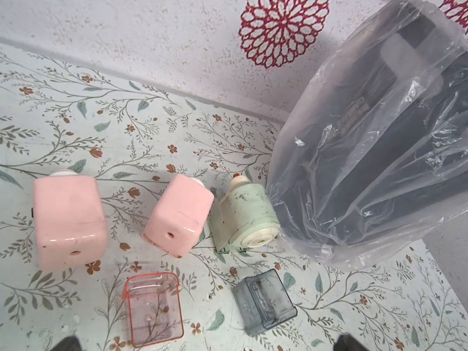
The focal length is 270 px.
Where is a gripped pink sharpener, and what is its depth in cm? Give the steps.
Position in the image: (68, 213)
Edge pixels: (65, 170), (75, 265)
Apparent size = sqrt((75 - 65)^2 + (265 - 170)^2) = 96 px
Real size: about 8.0 cm
Depth = focal length * real size / apparent size = 270 * 8.0 / 96 = 22.5 cm
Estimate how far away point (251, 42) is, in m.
0.50
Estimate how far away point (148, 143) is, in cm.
40.1
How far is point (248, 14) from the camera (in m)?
0.46
